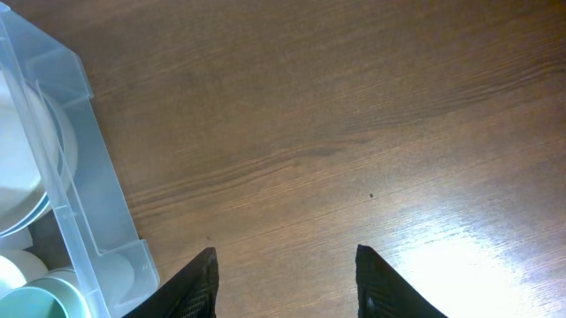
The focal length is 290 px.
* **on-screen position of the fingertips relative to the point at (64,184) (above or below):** Below.
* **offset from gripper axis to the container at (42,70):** 28.4 cm to the left and 2.6 cm up.
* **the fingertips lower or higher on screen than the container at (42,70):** Lower.
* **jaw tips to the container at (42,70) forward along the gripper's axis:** 27.5 cm.
